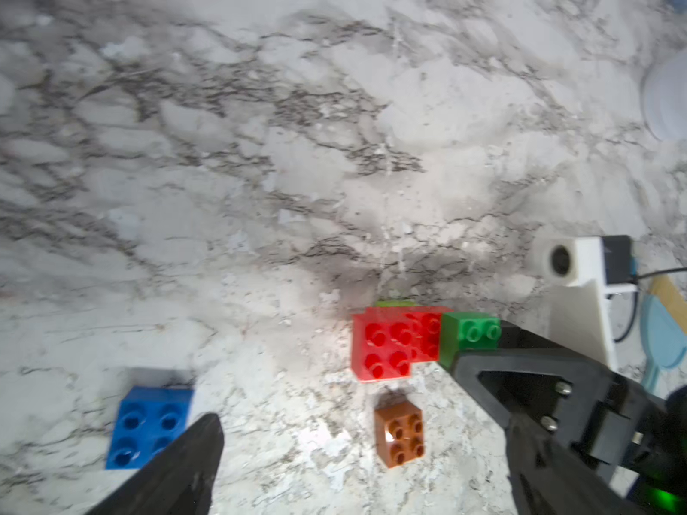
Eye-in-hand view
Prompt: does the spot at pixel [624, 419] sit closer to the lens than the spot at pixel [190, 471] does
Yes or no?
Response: no

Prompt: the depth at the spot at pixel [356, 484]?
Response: 8.2 inches

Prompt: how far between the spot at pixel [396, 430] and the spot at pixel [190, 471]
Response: 5.9 inches

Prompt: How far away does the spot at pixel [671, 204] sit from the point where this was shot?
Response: 15.3 inches

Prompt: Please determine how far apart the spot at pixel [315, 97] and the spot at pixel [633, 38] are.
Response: 18.5 inches

